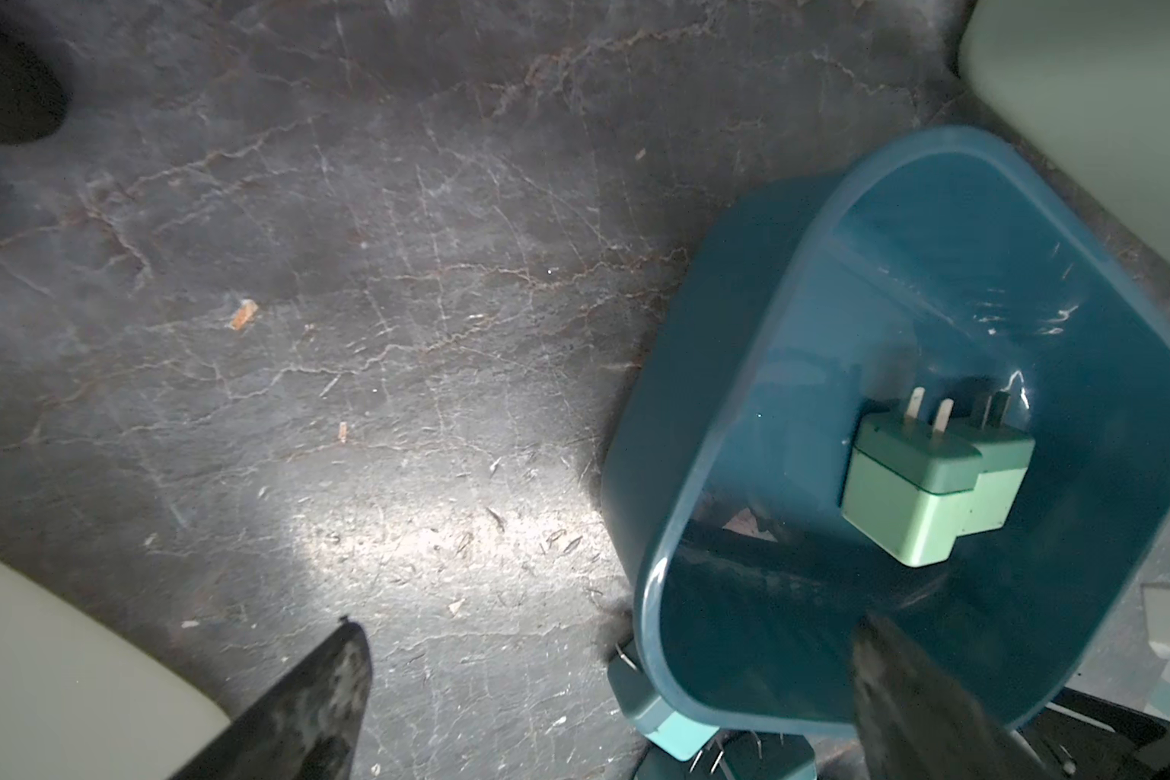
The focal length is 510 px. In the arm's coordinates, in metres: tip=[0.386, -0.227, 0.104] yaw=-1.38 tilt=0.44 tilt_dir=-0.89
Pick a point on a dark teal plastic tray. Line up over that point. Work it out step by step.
Dark teal plastic tray: pixel (919, 268)
Going straight down, the gripper lands at: (505, 472)
Offset right in the image ≈ 0.166 m
Offset up in the image ≈ 0.059 m
Image right, in the arm's axes = (cos(yaw), sin(yaw)) = (cos(-1.38), sin(-1.38)) = (0.190, -0.982)
Image up, in the arm's axes = (-sin(yaw), cos(yaw)) = (0.982, 0.190)
Move = offset right × image right + offset up × image up = 0.166 × (0.190, -0.982) + 0.059 × (0.982, 0.190) = (0.089, -0.152) m
Target = tip + move = (0.386, -0.227) + (0.089, -0.152) = (0.475, -0.379) m
Length of the move = √(0.089² + (-0.152)²) = 0.176 m
Already lined up (within 0.02 m)? 0.176 ≥ 0.02, so no
